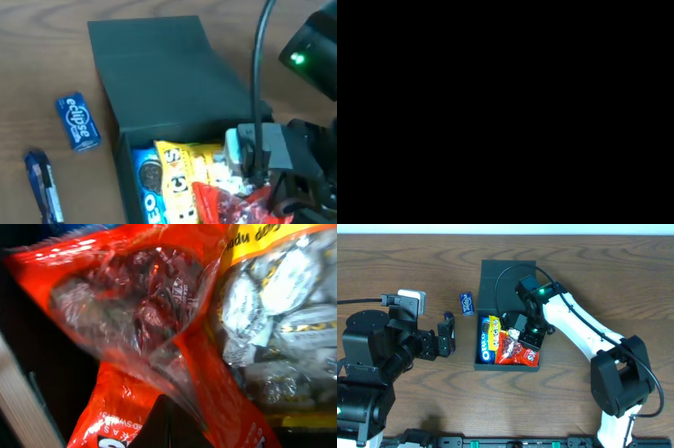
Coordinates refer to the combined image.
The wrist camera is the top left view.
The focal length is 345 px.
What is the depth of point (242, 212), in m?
0.38
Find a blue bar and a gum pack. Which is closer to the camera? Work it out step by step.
Blue bar: pixel (46, 222), depth ≈ 38.7 cm
Gum pack: pixel (79, 120), depth ≈ 45.8 cm
Depths: 38.7 < 45.8
Closer: blue bar
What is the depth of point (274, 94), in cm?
55.3
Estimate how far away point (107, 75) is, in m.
0.50
